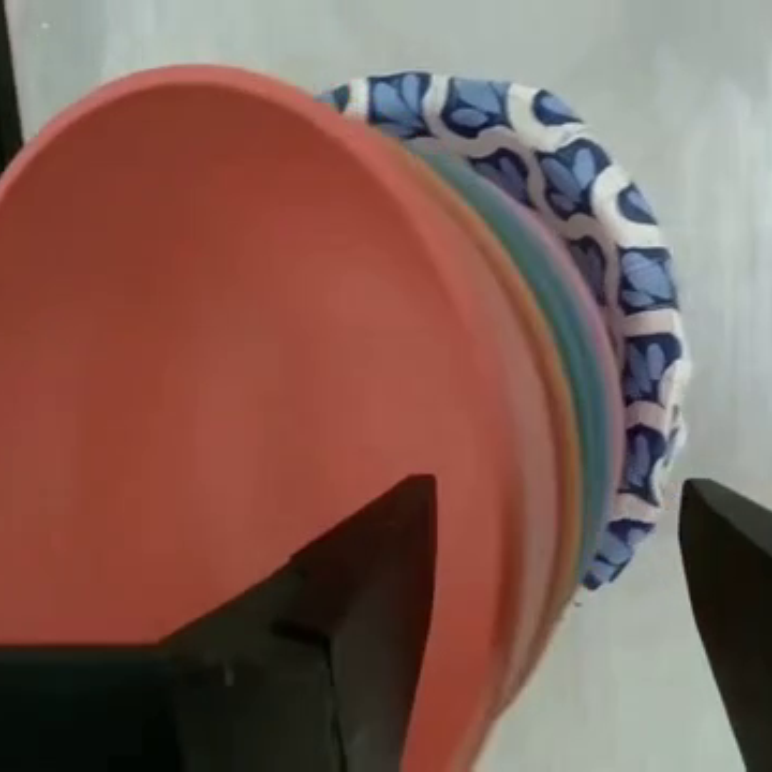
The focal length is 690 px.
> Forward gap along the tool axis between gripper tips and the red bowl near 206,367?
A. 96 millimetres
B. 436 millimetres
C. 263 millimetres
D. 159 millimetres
A.
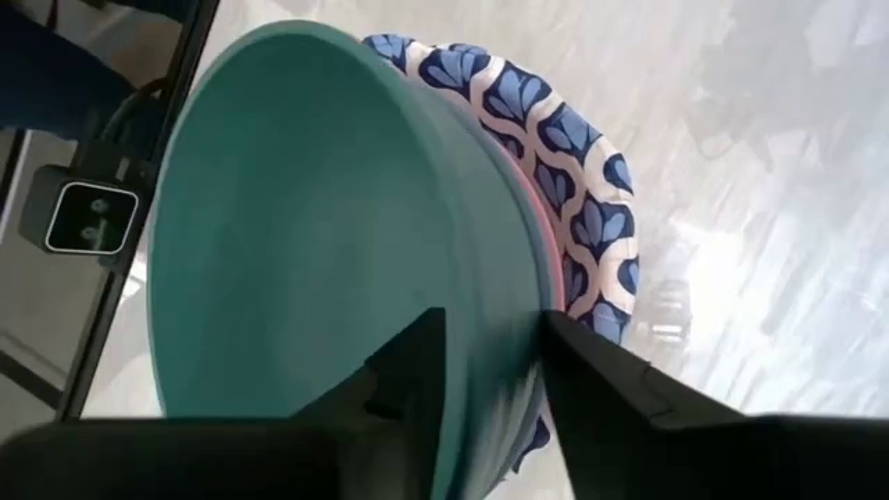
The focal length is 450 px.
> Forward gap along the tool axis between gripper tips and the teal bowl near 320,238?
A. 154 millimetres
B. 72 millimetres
B.
